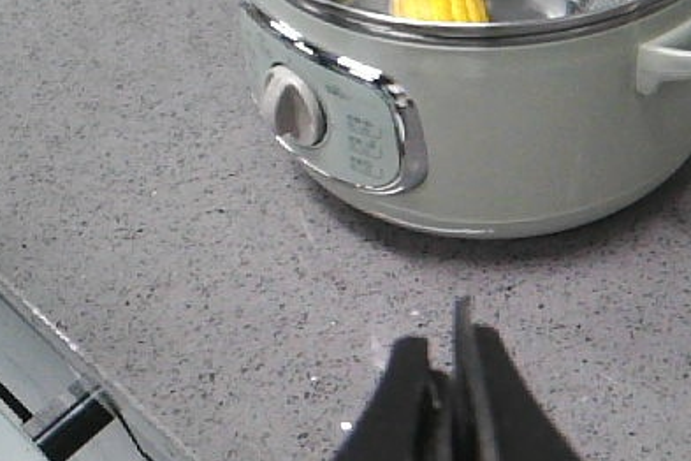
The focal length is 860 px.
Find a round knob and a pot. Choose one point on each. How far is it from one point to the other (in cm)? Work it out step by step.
Round knob: pixel (290, 104), depth ≈ 38.3 cm
Pot: pixel (470, 125), depth ≈ 35.8 cm
Offset across the image ≈ 7.9 cm
Depth offset = 38.3 - 35.8 = 2.5 cm
Total distance = √(offset across the image² + depth offset²) = √(7.9² + 2.5²) = 8.3 cm
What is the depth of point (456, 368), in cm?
10.3
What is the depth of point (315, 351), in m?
0.40
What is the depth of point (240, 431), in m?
0.37
